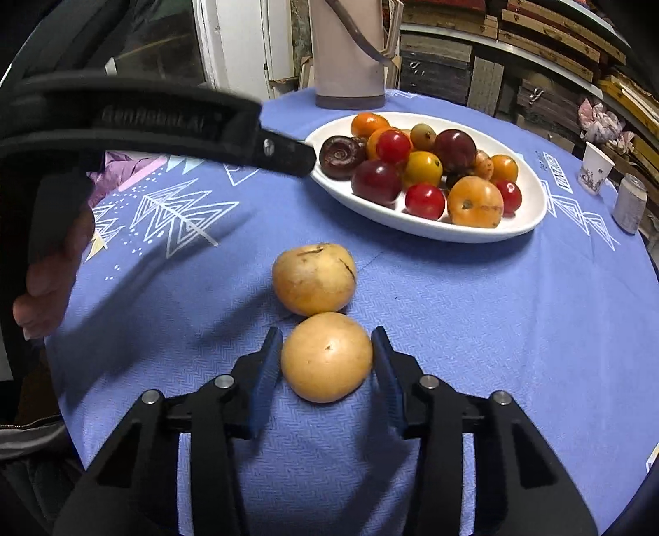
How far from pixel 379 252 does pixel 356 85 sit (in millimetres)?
419

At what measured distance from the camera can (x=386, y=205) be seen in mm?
203

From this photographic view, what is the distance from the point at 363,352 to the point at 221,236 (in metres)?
0.155

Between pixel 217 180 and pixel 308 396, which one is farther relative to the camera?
pixel 217 180

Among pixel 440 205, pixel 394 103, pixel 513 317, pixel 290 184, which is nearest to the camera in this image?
pixel 513 317

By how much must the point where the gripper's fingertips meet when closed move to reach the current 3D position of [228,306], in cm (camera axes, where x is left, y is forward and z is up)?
(6.5, 2.8, 1.4)

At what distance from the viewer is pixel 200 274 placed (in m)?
0.176

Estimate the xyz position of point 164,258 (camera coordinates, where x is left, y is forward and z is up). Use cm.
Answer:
(14.1, 19.1, 1.1)

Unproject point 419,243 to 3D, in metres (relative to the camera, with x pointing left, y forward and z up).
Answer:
(-0.072, 0.183, 0.021)

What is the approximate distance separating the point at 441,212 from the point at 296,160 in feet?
0.380

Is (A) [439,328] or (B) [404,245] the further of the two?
(B) [404,245]

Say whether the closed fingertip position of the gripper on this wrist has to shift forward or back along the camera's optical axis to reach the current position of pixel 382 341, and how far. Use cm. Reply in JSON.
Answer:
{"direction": "back", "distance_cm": 2.2}

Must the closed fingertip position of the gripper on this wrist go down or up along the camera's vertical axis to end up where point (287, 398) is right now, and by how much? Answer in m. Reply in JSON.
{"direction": "down", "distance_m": 0.029}

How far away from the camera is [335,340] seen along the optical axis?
0.108 m

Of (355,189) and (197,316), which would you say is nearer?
(197,316)

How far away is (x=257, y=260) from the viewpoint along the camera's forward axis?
0.596 ft

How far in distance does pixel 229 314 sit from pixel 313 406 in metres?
0.078

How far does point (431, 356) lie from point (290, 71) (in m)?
1.816

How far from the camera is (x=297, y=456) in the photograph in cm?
9.8

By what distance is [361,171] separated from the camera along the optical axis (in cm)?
18.6

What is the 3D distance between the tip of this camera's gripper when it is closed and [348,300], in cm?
2.4

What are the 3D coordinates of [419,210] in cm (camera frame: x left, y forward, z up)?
(-6.8, 17.1, 4.4)

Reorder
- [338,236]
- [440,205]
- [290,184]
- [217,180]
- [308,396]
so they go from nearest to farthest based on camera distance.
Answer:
[308,396], [440,205], [338,236], [290,184], [217,180]

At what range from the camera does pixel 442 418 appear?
0.059 metres

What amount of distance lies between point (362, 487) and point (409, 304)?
10.9 cm

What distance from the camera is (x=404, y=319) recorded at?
14.4 cm

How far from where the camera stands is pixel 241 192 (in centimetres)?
24.6
